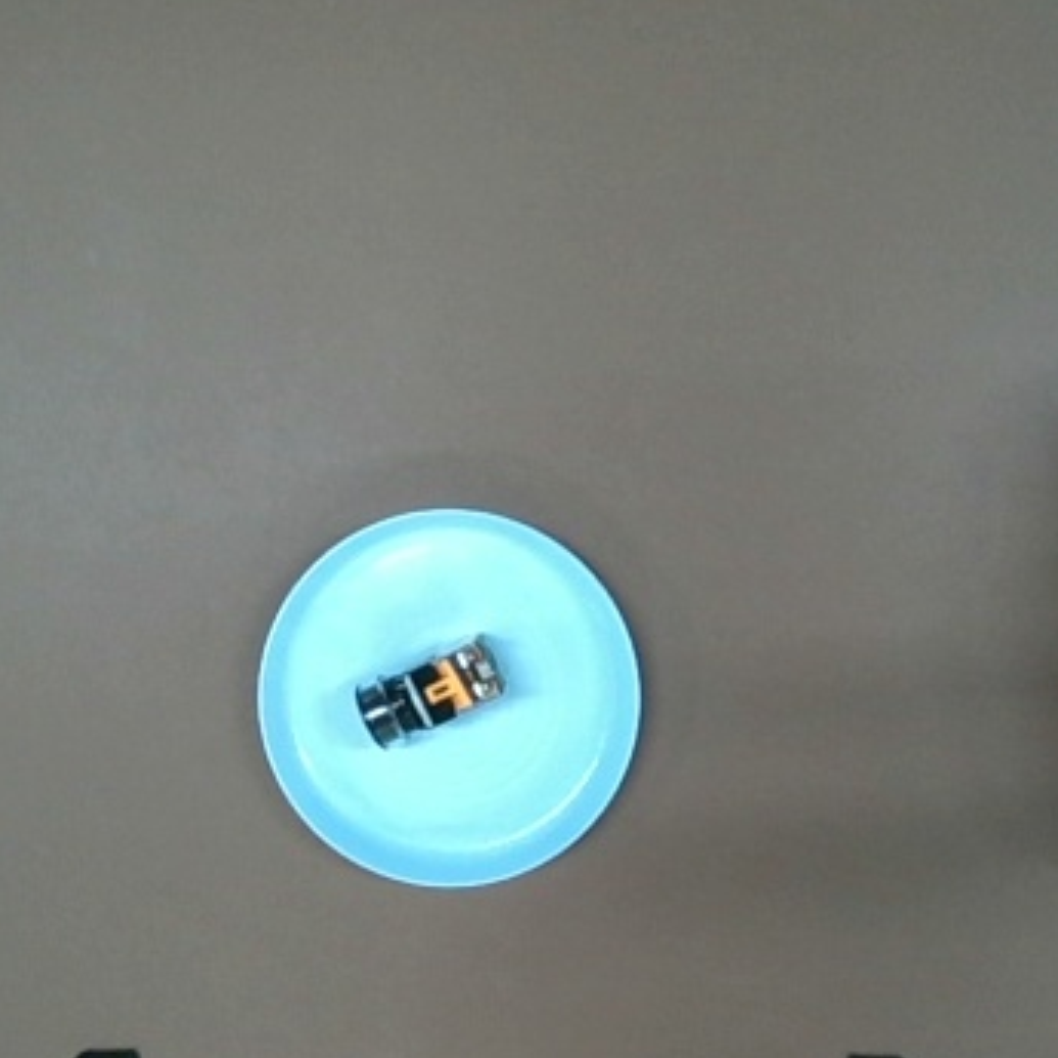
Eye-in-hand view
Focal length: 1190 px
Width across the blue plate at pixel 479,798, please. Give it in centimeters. Roughly 18.6 centimeters.
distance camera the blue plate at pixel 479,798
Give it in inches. Roughly 23.6 inches.
